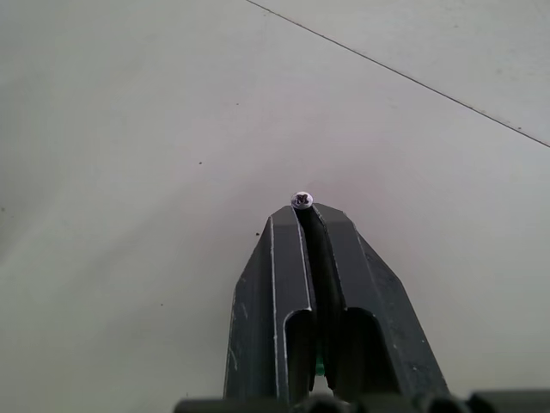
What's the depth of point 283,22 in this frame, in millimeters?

176 mm

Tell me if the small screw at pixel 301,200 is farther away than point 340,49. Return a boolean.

False

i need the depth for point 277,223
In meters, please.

0.078 m

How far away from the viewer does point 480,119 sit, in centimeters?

13.5 cm

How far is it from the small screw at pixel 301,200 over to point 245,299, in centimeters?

3.7 cm

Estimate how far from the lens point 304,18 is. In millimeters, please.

175 mm

